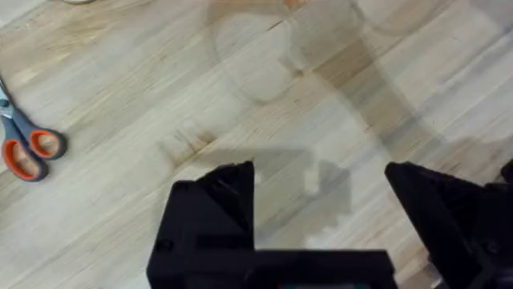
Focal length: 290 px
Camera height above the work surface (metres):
0.424
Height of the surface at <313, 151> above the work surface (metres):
0.000
